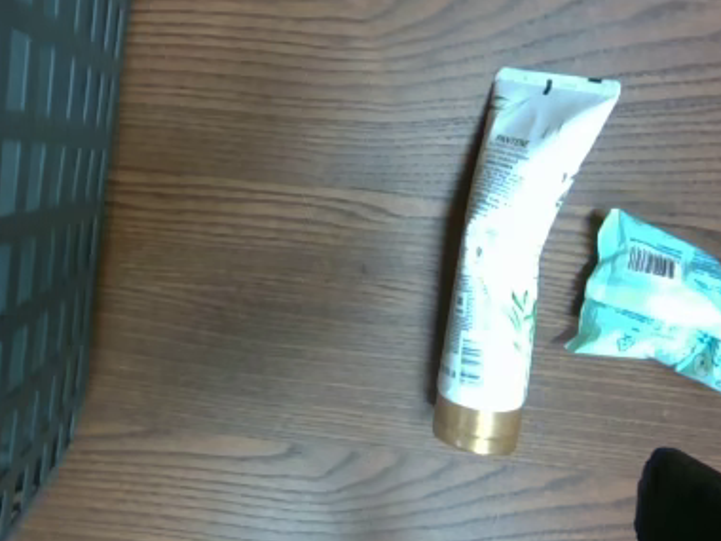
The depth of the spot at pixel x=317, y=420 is 38.8 centimetres.
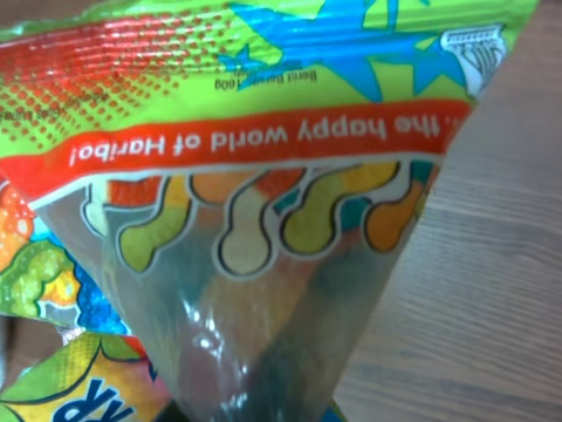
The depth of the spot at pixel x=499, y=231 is 25.9 centimetres.
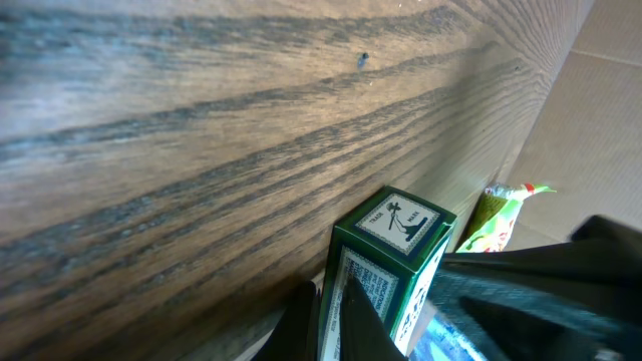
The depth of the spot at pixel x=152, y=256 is 4.7 centimetres.
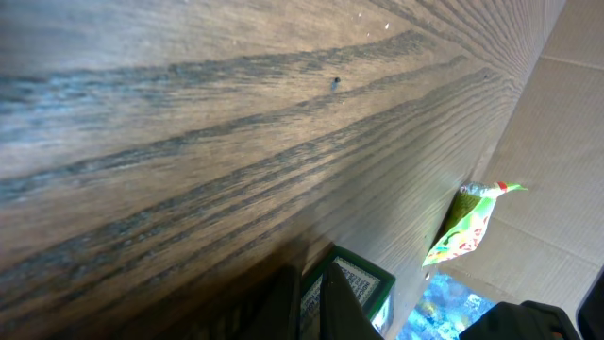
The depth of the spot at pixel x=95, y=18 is 3.2 centimetres.
